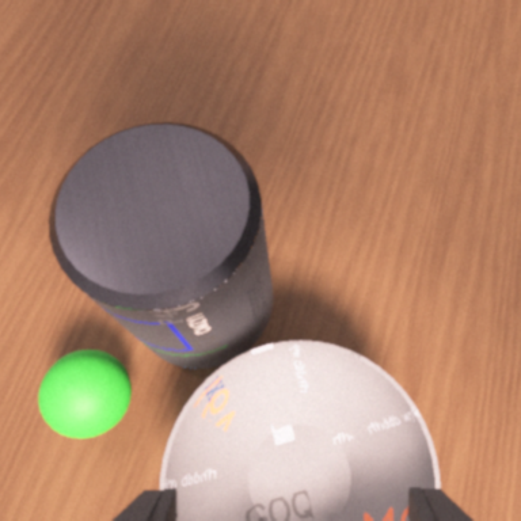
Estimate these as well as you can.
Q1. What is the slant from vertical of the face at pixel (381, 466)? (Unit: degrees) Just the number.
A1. 38

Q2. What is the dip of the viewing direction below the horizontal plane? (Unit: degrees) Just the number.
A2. 67

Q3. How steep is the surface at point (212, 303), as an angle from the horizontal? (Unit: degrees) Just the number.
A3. 90

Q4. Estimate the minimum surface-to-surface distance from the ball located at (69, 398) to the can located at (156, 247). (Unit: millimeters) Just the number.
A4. 13

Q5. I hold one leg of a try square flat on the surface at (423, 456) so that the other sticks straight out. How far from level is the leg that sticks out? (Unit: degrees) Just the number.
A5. 15

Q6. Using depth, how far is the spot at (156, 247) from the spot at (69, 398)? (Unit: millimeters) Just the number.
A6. 95

